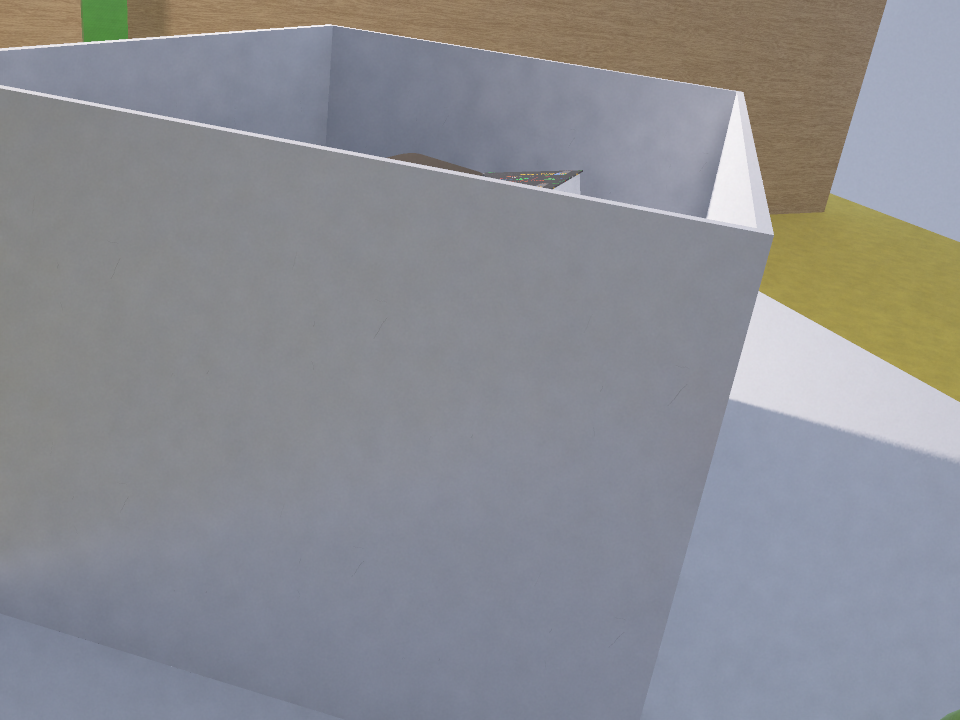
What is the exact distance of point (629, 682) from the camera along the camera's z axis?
1.013 feet

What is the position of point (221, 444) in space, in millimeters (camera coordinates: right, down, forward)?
(-91, 30, 314)

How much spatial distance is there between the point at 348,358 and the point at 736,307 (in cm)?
12.2

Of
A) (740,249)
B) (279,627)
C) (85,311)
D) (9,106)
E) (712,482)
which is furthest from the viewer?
(712,482)

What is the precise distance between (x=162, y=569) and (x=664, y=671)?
220 mm

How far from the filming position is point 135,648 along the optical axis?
1.194ft

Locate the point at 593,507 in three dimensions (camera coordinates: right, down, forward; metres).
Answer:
(0.037, 0.048, 0.286)

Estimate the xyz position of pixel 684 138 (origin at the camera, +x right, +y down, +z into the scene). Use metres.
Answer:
(0.142, -0.154, 0.616)

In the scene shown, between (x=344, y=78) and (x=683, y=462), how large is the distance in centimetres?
48.4

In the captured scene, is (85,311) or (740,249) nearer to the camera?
(740,249)

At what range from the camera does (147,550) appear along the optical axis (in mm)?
342

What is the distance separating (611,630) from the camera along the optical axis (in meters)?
0.302

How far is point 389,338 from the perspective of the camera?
28.2cm

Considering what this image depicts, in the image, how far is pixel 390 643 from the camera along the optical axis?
1.079 feet

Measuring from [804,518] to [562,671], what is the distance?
0.275 m

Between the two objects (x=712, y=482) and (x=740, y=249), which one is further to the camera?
(x=712, y=482)

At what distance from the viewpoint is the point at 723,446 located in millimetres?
604

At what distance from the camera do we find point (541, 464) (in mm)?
285

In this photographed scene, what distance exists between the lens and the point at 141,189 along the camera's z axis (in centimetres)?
28.4

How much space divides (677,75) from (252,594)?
14.115 ft

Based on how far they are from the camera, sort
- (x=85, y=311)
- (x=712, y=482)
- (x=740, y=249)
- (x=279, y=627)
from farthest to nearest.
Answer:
(x=712, y=482) → (x=279, y=627) → (x=85, y=311) → (x=740, y=249)

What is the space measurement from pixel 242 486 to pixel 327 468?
3.6cm
